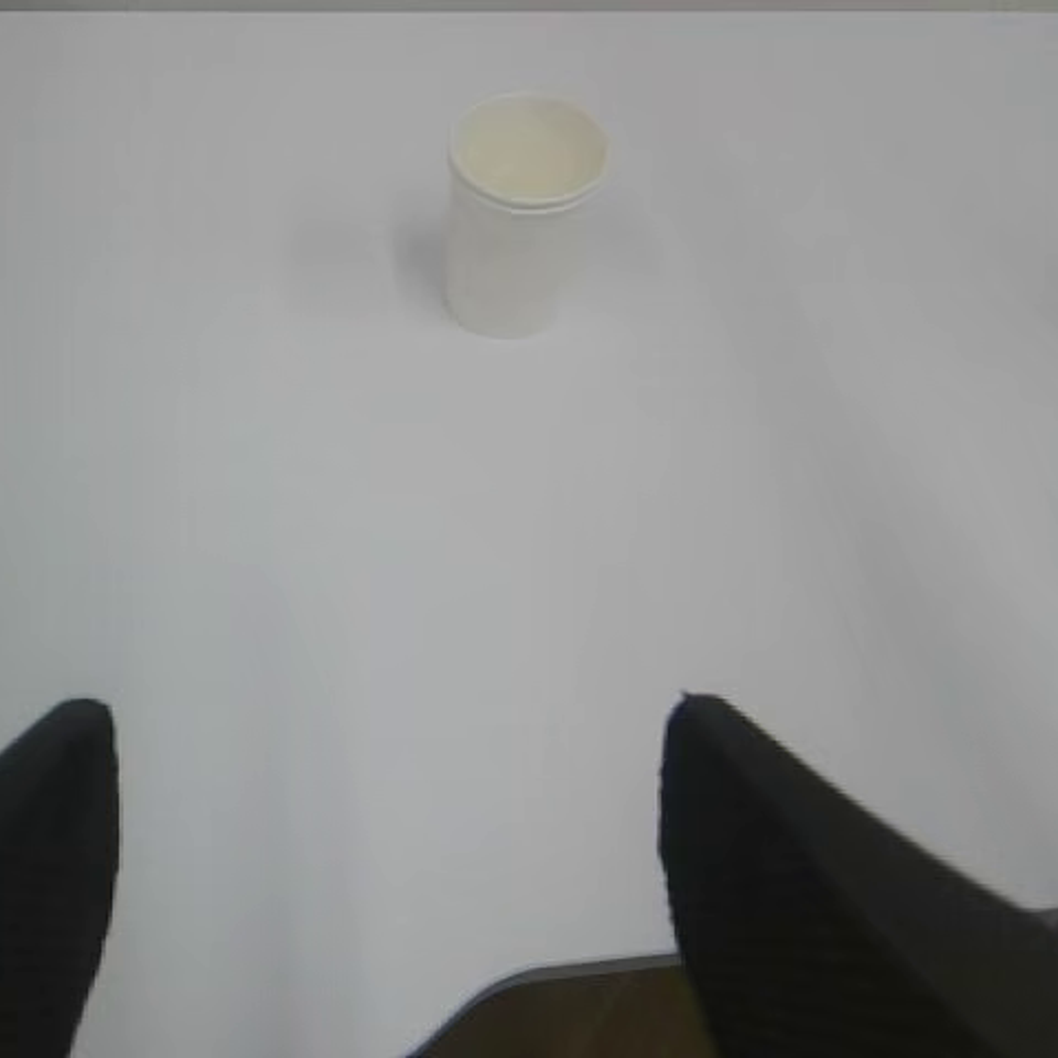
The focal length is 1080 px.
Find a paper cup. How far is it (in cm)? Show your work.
Position in the image: (523, 212)
Edge pixels: (517, 335), (531, 95)
Apparent size = √((531 − 517)² + (335 − 95)²) = 240 px
True size ≈ 10.4 cm
Distance = focal length × true size / apparent size = 1080 × 10.4 / 240 = 46.8 cm
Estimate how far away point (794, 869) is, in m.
0.09
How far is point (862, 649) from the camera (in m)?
0.41
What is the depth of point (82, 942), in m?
0.10
